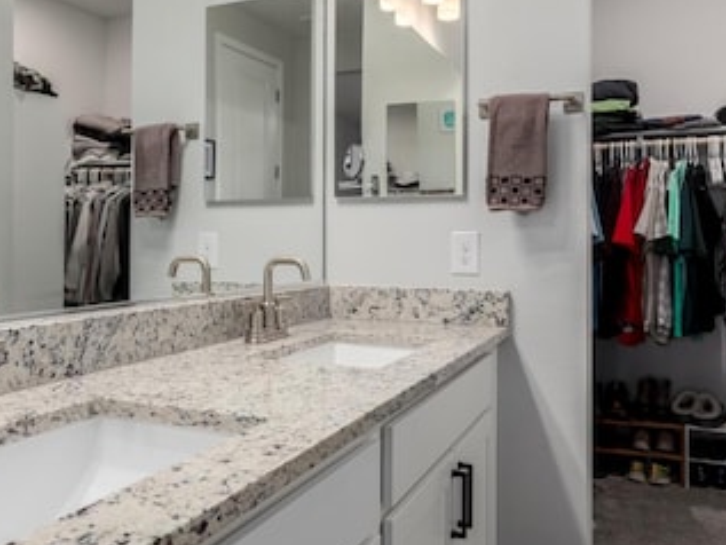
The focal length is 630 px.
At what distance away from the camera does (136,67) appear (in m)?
1.32

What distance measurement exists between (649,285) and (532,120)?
139 cm

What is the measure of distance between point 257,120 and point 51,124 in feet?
2.39

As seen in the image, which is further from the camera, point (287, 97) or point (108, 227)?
point (287, 97)

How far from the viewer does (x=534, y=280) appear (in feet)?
5.72

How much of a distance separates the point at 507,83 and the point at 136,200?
1036 millimetres

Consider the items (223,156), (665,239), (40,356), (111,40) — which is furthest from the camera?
(665,239)

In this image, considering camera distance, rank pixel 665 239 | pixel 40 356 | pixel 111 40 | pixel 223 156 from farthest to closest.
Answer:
pixel 665 239 > pixel 223 156 > pixel 111 40 > pixel 40 356

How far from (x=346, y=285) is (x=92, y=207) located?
0.88 meters

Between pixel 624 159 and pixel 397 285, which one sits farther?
pixel 624 159

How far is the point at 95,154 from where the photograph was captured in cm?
126

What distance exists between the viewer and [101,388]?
106 cm

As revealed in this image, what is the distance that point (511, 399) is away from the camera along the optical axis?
5.85 ft

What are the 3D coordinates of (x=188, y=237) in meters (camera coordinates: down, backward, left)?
(-0.09, -1.54, 0.43)

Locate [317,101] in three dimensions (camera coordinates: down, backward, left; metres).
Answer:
(-0.55, -1.98, 0.15)

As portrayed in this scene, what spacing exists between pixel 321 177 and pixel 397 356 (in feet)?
2.24

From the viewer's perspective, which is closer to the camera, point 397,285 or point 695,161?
point 397,285

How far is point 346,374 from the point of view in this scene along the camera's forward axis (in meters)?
1.19

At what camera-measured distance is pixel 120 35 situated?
1273 millimetres

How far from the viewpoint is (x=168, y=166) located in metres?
1.47

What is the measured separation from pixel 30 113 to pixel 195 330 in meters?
0.57

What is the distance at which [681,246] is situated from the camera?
103 inches

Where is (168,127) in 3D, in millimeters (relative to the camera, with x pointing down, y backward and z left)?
(-342, -1450, 454)
